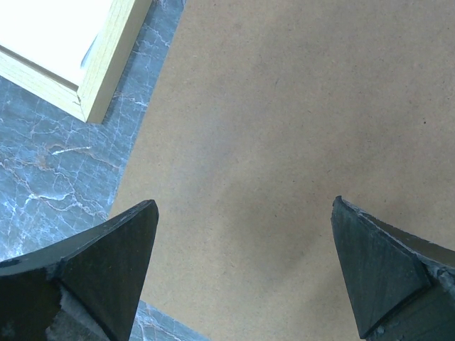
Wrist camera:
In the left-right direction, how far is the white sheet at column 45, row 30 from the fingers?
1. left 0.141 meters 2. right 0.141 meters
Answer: 1
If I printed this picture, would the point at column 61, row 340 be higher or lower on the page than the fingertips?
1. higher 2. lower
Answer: 2
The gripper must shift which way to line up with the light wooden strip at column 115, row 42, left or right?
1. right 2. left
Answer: 2
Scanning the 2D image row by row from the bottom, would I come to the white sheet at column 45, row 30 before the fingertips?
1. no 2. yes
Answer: 1
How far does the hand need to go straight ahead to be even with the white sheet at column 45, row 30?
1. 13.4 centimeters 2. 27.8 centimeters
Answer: 1
